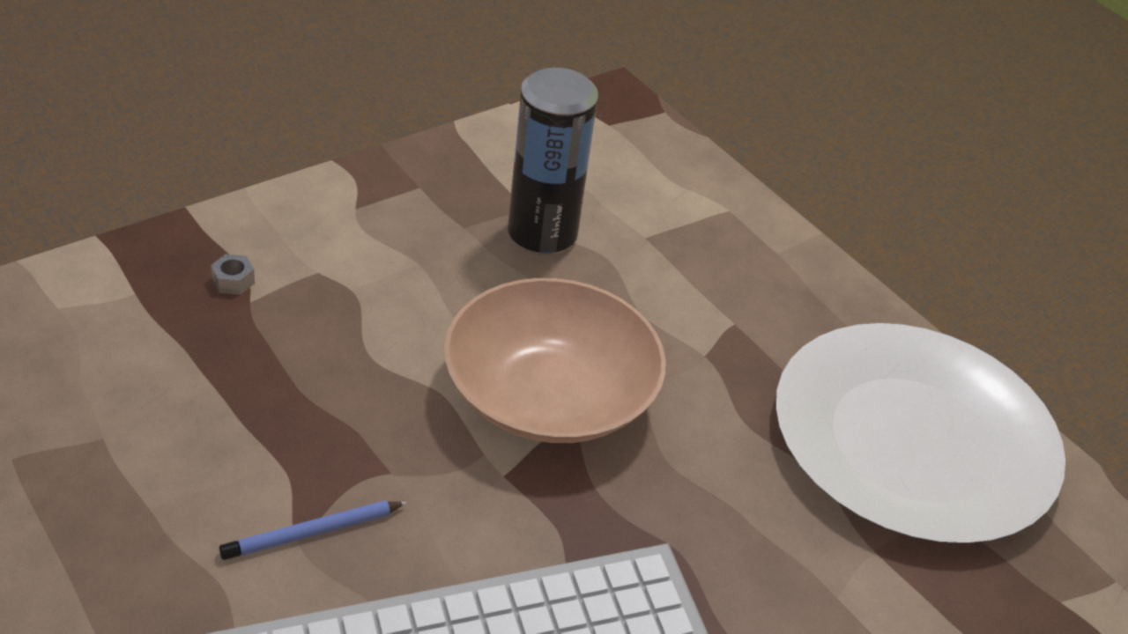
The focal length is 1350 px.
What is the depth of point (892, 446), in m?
0.889
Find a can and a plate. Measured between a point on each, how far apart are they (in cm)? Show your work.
Can: at (551, 159), depth: about 93.2 cm
Plate: at (920, 432), depth: about 90.0 cm
Difference across the image: about 30.9 cm
Depth difference = 93.2 - 90.0 = 3.2 cm
Distance = sqrt(difference across the image^2 + depth difference^2) = sqrt(30.9^2 + 3.2^2) = 31.1 cm
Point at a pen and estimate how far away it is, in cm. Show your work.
Location: (307, 529)
Edges: (220, 552), (405, 503)
Span in pixels = sqrt((405 - 220)^2 + (552 - 503)^2) = 191 px
Real span: about 11.1 cm
Depth = focal length * real span / span in pixels = 1350 * 11.1 / 191 = 78.5 cm
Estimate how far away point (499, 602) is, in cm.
75.4
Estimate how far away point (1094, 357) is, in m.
2.303
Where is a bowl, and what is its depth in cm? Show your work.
Location: (554, 359)
Edges: (446, 360), (664, 360)
Span in pixels = 664 - 446 = 218 px
Real span: about 14.2 cm
Depth = focal length * real span / span in pixels = 1350 * 14.2 / 218 = 87.9 cm
